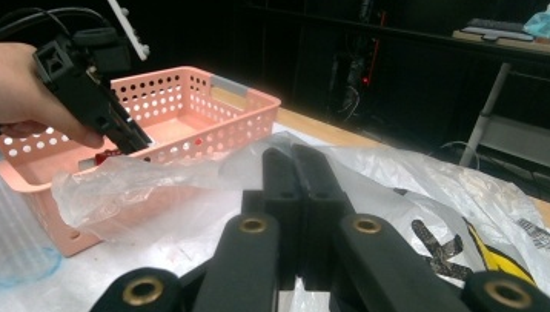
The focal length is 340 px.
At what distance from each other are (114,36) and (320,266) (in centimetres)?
27.9

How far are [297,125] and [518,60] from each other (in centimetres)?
71.9

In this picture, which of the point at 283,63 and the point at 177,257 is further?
the point at 283,63

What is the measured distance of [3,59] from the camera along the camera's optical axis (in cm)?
25.9

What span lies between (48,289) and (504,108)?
1.755 m

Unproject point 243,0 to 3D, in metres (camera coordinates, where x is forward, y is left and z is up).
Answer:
(1.489, 0.141, 0.689)

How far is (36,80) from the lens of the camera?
0.881 ft

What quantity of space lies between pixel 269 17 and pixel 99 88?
47.41 inches

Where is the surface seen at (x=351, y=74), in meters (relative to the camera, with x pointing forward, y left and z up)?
(2.054, -0.460, 0.494)

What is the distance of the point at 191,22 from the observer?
155.6 centimetres

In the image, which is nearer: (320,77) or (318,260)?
(318,260)

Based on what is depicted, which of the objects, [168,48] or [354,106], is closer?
[168,48]

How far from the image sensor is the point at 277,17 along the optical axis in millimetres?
1365

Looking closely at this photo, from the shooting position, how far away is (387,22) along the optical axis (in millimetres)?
2045

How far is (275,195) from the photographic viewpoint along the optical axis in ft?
0.271

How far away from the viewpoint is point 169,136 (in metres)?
0.495

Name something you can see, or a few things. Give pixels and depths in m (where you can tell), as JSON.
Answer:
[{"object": "basket", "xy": [192, 109], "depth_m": 0.547}, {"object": "bag", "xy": [129, 182]}]

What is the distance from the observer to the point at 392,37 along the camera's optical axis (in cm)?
107.6
